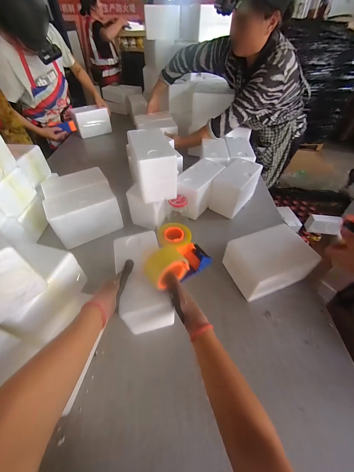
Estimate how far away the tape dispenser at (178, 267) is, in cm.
43.9
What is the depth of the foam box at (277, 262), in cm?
58.9
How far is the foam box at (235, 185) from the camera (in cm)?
83.1
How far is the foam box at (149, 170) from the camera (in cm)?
66.0
